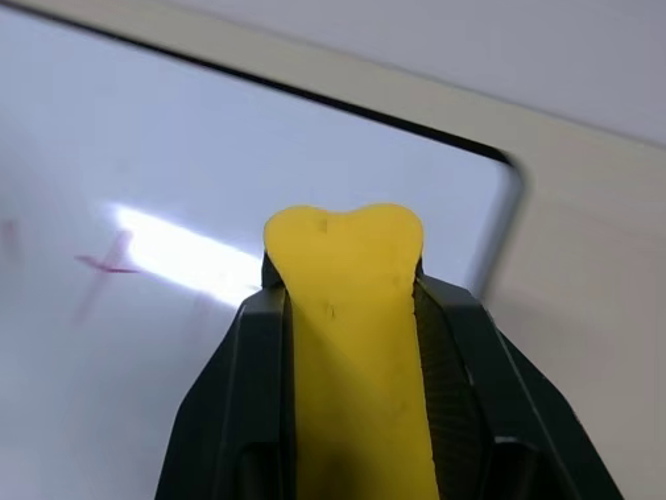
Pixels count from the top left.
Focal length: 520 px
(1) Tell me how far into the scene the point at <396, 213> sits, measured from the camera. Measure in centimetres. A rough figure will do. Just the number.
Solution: 11
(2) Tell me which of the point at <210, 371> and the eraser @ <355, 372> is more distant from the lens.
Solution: eraser @ <355, 372>
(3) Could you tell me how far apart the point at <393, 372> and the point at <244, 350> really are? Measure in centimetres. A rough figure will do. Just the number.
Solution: 3
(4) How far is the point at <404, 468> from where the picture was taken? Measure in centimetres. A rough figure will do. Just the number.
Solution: 8
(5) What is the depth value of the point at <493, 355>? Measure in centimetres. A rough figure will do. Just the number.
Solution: 7
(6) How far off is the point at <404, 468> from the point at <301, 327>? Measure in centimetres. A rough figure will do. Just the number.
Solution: 3
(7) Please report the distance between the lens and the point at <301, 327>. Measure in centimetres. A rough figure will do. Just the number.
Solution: 9
